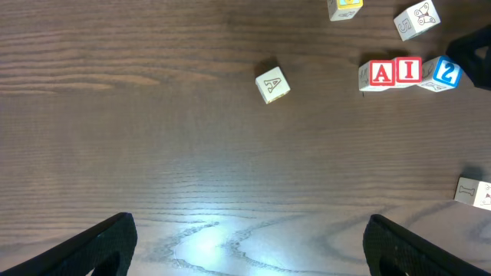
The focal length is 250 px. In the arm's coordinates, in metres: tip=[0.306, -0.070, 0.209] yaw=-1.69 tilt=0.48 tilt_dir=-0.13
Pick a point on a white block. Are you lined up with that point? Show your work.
White block: at (472, 192)
Going straight down, the gripper lands at: (245, 168)
Offset right in the image ≈ 0.265 m
Offset up in the image ≈ -0.023 m
Image right, in the arm's axes = (cos(yaw), sin(yaw)) = (cos(-1.69), sin(-1.69)) = (-0.119, -0.993)
Image up, in the arm's axes = (-sin(yaw), cos(yaw)) = (0.993, -0.119)
Move = offset right × image right + offset up × image up = 0.265 × (-0.119, -0.993) + (-0.023) × (0.993, -0.119) = (-0.054, -0.260) m
Target = tip + move = (0.306, -0.070) + (-0.054, -0.260) = (0.252, -0.330) m
Length of the move = √((-0.054)² + (-0.260)²) = 0.266 m
Lined up (within 0.02 m)? 0.266 ≥ 0.02, so no
